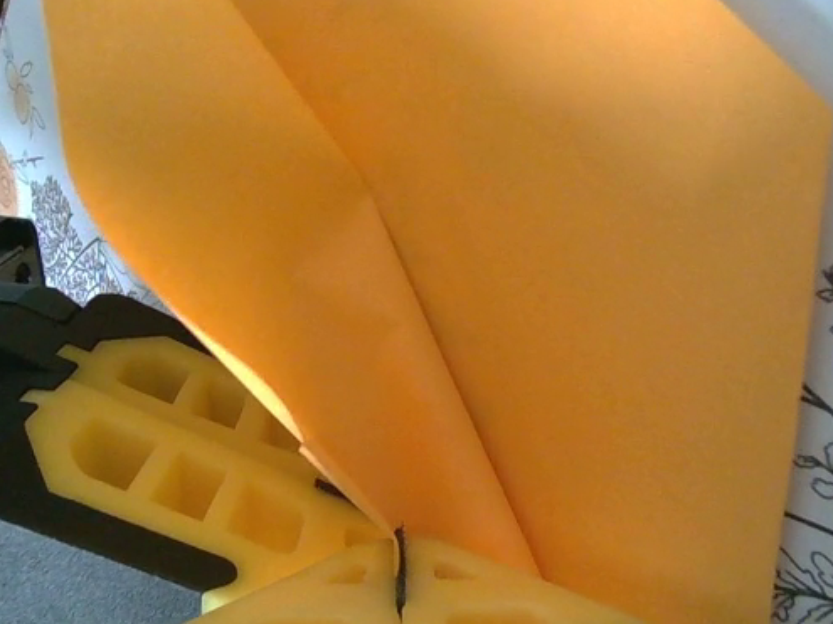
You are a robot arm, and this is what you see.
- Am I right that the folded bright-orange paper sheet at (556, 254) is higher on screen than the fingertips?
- Yes.
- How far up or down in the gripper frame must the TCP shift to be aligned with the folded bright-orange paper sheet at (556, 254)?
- Up: 0.044 m.
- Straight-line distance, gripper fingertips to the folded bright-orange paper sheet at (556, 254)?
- About 0.049 m.
